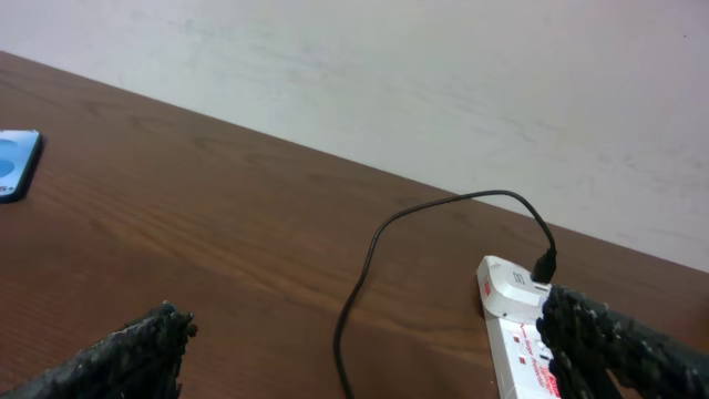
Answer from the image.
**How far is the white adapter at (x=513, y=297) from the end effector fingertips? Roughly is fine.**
Approximately 27 cm.

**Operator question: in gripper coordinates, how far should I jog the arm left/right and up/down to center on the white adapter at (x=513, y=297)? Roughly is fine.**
Right 14 cm, then down 14 cm.

